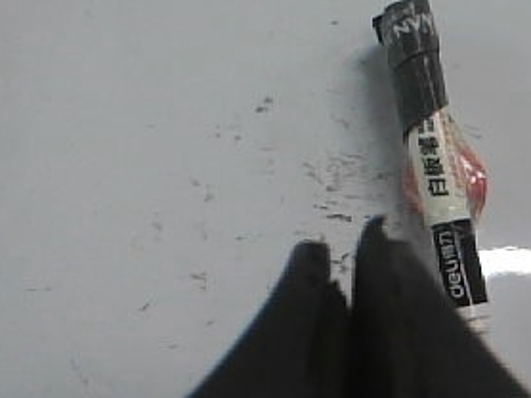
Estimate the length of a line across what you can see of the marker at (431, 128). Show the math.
True span ≈ 11.0 cm
Endpoints: (393, 5), (488, 314)
Span in the image = √((488 − 393)² + (314 − 5)²) = 323 px
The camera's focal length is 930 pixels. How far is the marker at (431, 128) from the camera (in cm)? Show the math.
Distance from the camera = focal length × true span ÷ span in the image = 930 × 11.0 ÷ 323 = 31.7 cm
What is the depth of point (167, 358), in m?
0.33
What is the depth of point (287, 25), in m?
0.36
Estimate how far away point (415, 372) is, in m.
0.09
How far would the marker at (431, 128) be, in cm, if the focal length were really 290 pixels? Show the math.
Distance from the camera = focal length × true span ÷ span in the image = 290 × 11.0 ÷ 323 = 9.9 cm
